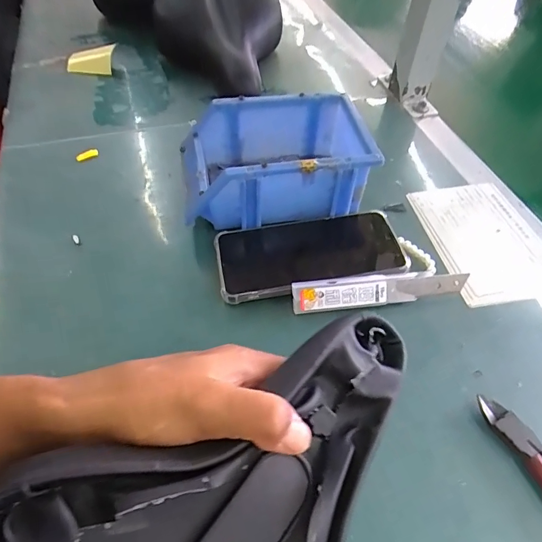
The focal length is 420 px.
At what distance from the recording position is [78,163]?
48.3 cm

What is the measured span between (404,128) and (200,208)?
1.138 feet

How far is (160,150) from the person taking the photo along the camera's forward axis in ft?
1.677

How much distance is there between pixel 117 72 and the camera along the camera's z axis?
2.091 feet

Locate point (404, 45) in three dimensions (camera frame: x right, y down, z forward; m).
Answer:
(0.173, -0.293, 0.547)

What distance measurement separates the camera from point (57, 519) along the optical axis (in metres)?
0.158

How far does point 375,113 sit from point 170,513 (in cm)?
57.7

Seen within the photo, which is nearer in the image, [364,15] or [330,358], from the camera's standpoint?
[330,358]

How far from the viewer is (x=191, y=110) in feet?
1.853

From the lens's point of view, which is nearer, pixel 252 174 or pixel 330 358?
pixel 330 358

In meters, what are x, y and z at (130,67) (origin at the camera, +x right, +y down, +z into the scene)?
(-0.216, -0.314, 0.647)

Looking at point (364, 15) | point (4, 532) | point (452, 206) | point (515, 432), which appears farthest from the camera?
point (364, 15)

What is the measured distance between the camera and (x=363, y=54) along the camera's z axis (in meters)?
0.699

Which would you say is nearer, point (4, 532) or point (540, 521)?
point (4, 532)

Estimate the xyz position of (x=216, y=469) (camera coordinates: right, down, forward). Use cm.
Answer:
(-2.2, 8.1, 17.2)

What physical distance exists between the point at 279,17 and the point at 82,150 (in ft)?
1.232

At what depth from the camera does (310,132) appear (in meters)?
0.476

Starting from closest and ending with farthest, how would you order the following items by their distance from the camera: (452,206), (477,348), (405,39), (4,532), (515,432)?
(4,532)
(515,432)
(477,348)
(452,206)
(405,39)

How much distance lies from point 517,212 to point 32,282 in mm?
499

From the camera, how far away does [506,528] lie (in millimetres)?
266

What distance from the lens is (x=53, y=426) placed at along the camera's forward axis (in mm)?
187

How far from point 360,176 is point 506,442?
0.795 ft

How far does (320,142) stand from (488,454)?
1.151 feet
